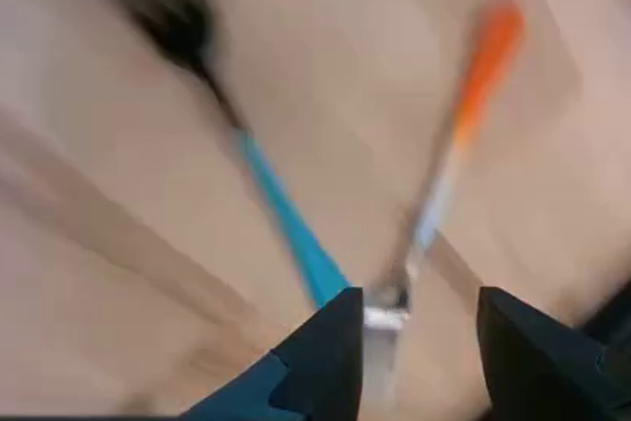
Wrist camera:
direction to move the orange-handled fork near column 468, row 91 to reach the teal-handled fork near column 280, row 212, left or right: left
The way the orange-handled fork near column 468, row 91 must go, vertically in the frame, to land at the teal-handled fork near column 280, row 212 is down.
